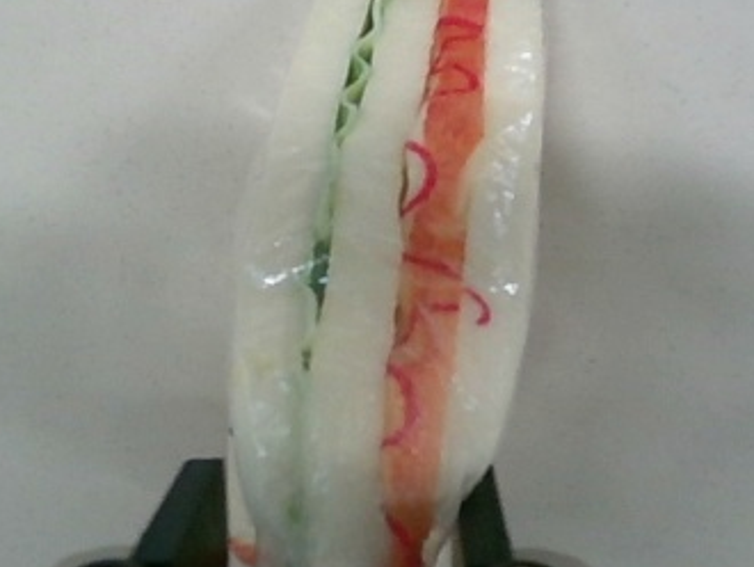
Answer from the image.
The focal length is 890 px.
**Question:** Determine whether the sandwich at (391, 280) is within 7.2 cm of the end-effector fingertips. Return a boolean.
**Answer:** true

